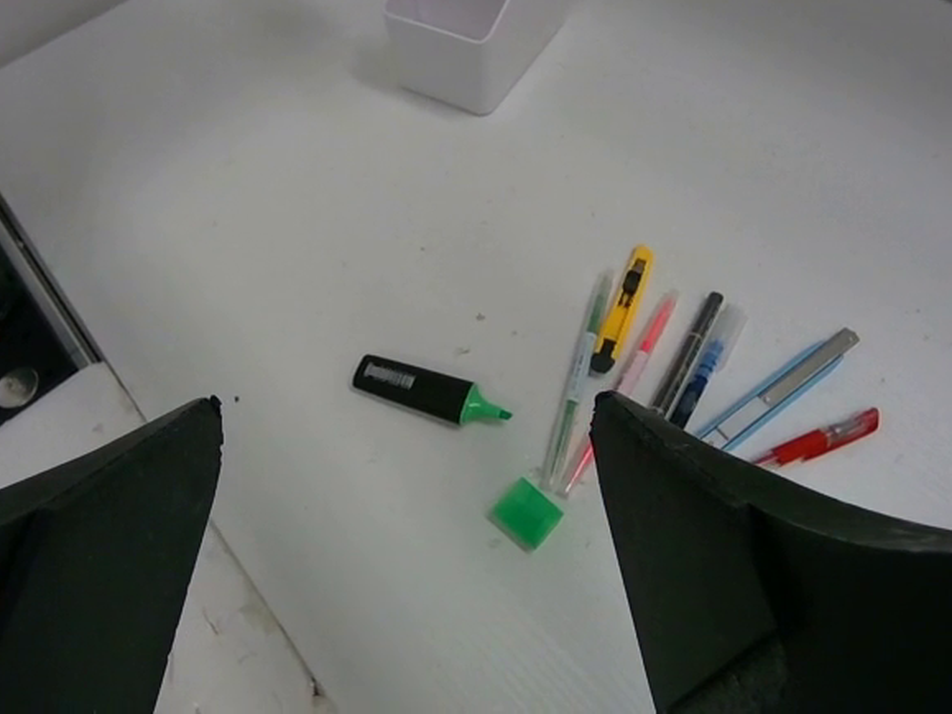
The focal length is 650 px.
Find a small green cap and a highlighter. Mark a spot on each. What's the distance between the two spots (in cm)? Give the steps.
Small green cap: pixel (522, 512), depth ≈ 35.3 cm
Highlighter: pixel (452, 400), depth ≈ 38.4 cm
Gap in the image plane ≈ 6.8 cm
Depth gap = 38.4 − 35.3 = 3.1 cm
Total distance = √(gap in the image plane² + depth gap²) = √(6.8² + 3.1²) = 7.5 cm
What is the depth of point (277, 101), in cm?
55.8
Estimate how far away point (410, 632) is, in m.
0.338
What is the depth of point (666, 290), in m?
0.424
